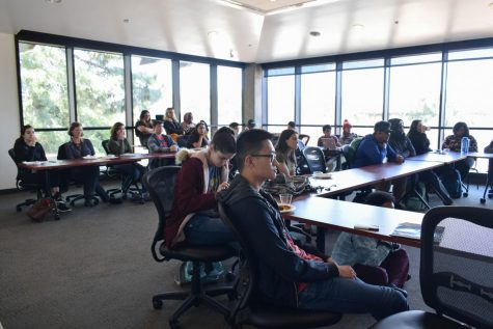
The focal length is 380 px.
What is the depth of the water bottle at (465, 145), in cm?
616.2
